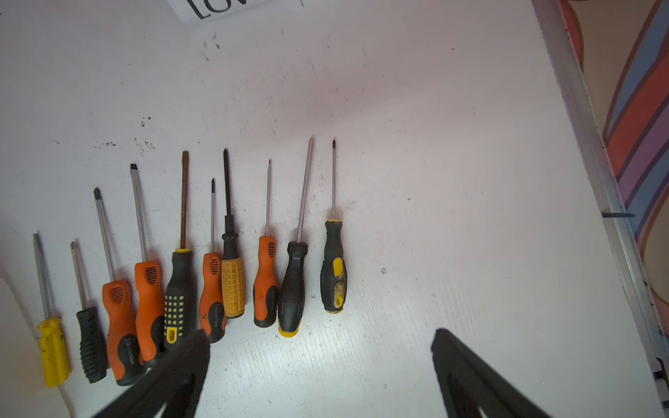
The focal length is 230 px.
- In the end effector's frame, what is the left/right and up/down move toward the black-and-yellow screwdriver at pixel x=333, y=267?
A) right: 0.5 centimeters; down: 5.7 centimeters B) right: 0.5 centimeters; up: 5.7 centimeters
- A
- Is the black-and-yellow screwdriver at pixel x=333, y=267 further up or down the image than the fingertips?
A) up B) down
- A
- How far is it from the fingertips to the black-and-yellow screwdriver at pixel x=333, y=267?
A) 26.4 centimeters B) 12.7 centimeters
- B
